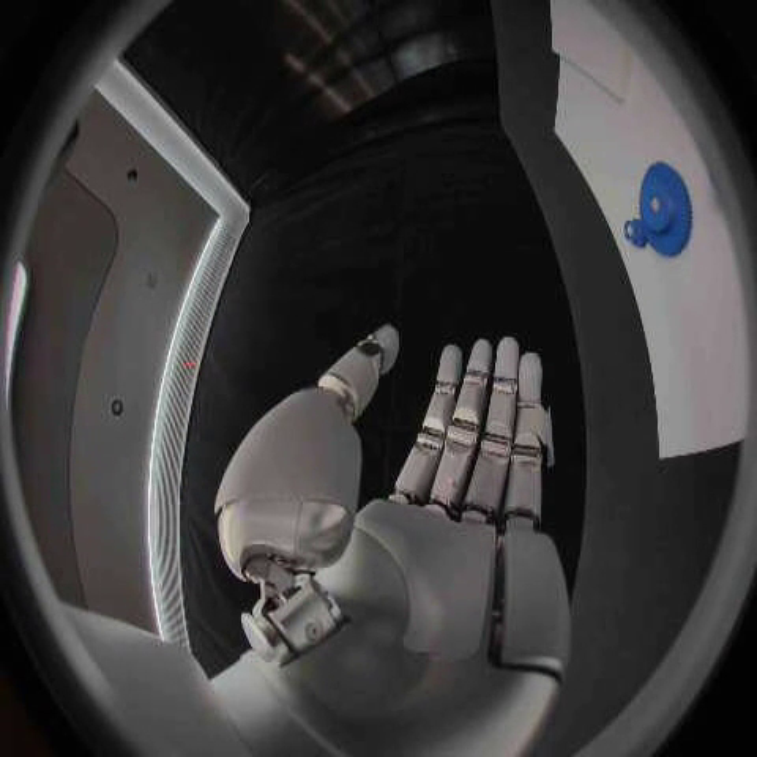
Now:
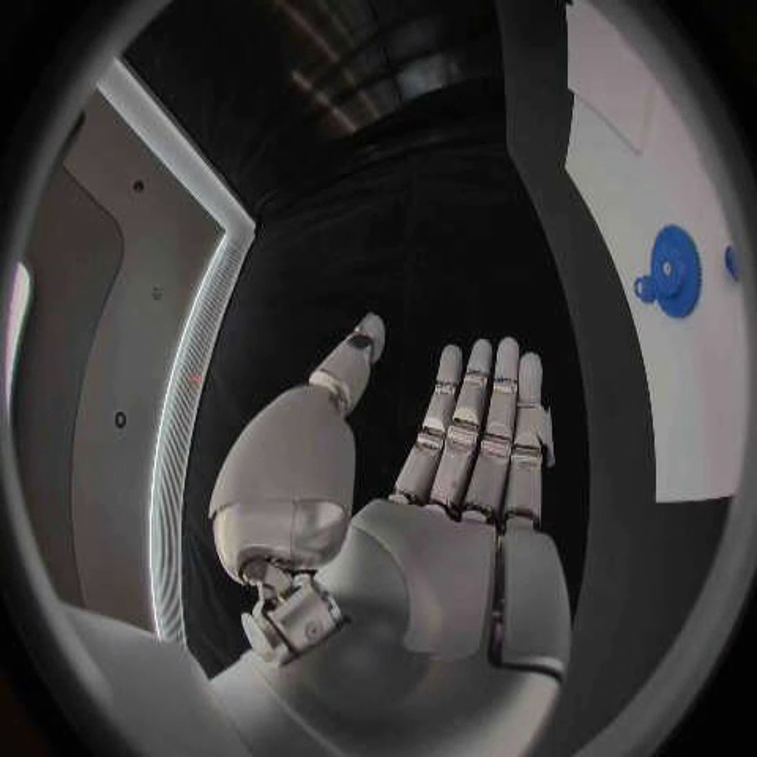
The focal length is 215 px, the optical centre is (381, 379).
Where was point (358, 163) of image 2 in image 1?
[353, 143]
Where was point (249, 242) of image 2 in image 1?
[244, 225]
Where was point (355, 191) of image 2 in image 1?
[350, 171]
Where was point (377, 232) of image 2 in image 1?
[372, 211]
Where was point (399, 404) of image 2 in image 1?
[393, 380]
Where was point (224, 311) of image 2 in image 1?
[219, 295]
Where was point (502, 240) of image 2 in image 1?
[497, 217]
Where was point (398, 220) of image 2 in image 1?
[392, 198]
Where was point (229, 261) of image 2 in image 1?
[223, 245]
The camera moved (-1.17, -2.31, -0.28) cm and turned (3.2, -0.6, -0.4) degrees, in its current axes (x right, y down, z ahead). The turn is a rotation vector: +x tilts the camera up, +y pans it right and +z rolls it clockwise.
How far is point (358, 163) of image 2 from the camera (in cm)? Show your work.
Same point in image 1: (353, 143)
Lens distortion: too large to triangulate
Depth by eye ≈ 105.2 cm
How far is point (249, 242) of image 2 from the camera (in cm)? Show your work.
Same point in image 1: (244, 225)
Lens distortion: too large to triangulate
Depth by eye ≈ 136.7 cm
